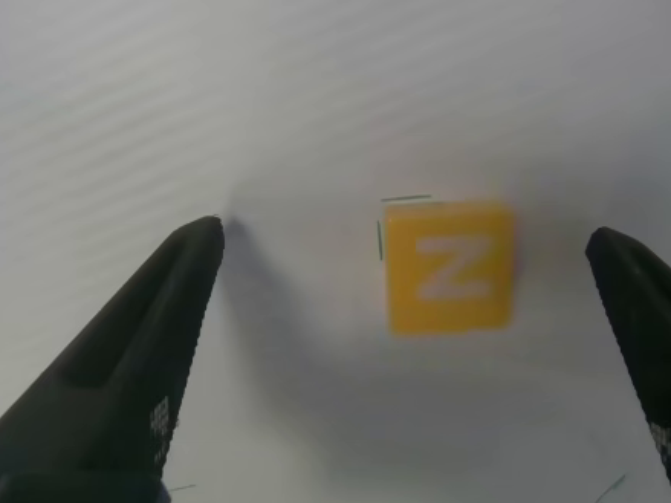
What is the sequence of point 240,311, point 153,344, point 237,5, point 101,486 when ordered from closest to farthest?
point 101,486 < point 153,344 < point 237,5 < point 240,311

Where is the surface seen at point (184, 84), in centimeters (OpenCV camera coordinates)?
(-3.6, -4.0, 12.3)

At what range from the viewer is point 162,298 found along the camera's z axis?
0.097m

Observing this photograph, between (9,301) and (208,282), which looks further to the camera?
(9,301)

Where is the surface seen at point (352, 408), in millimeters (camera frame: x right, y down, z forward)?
(5, 46, 145)

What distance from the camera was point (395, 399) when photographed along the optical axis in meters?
0.143

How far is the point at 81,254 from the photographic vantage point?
5.37 inches

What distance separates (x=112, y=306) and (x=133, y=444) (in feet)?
0.084

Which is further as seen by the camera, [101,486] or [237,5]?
[237,5]

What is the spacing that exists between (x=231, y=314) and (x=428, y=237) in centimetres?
6.0

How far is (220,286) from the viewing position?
0.137 metres

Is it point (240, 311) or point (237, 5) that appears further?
point (240, 311)

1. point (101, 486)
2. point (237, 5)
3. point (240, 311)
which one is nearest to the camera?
point (101, 486)

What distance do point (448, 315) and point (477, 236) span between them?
21 mm

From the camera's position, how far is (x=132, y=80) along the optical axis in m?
0.124

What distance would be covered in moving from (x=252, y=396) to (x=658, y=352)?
10.4 cm

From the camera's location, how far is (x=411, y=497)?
152mm

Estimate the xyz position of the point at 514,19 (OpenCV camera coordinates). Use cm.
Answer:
(4.2, -5.5, 11.4)

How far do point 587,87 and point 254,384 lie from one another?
11.8cm

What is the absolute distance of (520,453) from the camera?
14.6 centimetres

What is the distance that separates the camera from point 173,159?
0.420 ft

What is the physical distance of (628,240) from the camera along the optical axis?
0.111 metres
